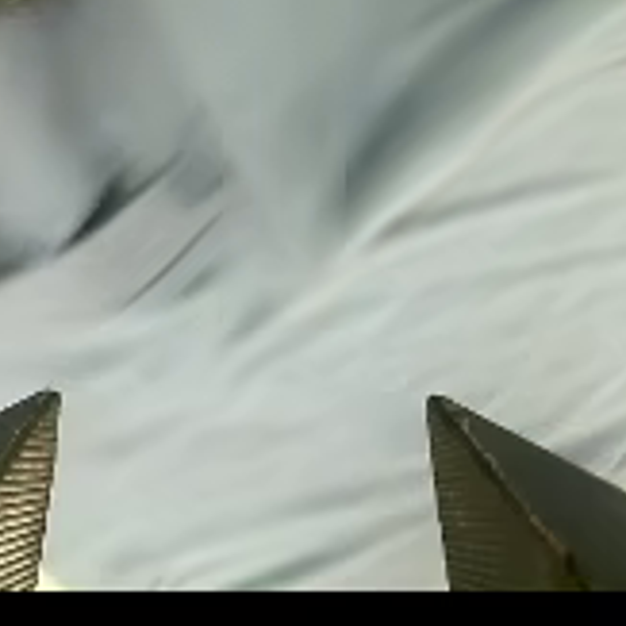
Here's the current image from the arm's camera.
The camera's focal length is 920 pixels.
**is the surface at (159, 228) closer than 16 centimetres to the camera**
no

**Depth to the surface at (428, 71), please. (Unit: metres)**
0.228 metres

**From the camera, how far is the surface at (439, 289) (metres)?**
0.289 metres

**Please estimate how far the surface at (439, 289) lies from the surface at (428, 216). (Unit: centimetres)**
3.2 centimetres

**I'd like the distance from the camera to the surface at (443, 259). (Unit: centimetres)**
28.0 centimetres

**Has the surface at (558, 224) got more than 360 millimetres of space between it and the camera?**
no

